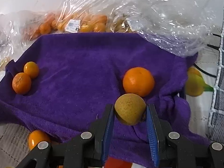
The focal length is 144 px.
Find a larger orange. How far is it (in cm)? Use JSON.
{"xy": [138, 81], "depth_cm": 18.8}
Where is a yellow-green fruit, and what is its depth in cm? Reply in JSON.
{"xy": [130, 109], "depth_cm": 11.7}
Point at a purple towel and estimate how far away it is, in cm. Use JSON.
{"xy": [80, 62], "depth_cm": 27.5}
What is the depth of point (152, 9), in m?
0.280
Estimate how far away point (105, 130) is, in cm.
8.5
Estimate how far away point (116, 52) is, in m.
0.283
